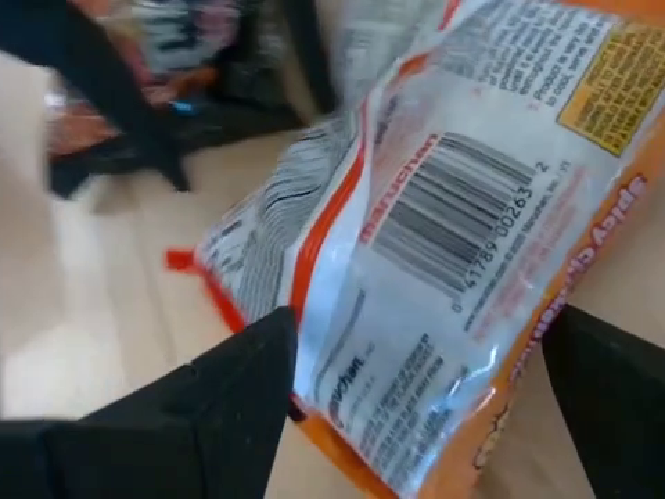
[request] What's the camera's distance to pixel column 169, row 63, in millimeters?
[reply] 185
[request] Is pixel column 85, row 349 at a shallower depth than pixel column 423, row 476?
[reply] No.
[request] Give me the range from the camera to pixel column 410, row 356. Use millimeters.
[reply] 96
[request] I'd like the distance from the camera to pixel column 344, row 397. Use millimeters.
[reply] 105
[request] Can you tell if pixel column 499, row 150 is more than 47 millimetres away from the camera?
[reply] Yes.
